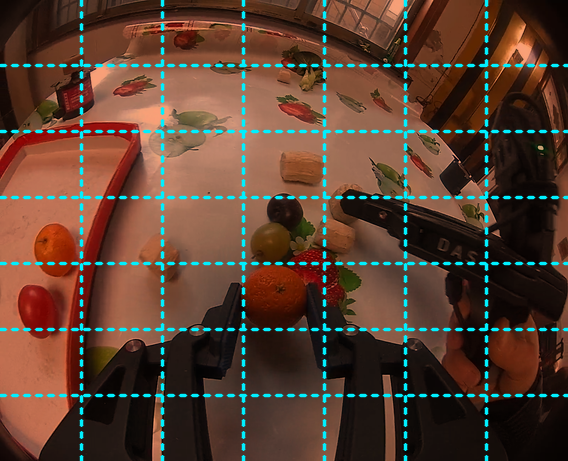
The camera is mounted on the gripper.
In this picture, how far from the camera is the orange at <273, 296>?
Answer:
10.3 centimeters
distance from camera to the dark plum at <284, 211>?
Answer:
15.5 centimeters
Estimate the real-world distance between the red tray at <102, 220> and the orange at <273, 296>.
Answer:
11.8 centimeters
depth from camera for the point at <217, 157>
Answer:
19.2 centimeters
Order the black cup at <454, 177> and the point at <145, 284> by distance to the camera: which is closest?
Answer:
The point at <145, 284>
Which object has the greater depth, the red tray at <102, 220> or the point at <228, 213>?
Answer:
The point at <228, 213>
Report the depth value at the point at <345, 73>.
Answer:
43.9 centimeters
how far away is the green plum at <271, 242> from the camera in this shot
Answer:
13.9 centimeters
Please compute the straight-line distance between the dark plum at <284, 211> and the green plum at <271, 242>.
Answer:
2.8 centimeters
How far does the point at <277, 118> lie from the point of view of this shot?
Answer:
25.9 centimeters
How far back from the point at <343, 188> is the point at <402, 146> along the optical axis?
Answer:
17.8 centimeters
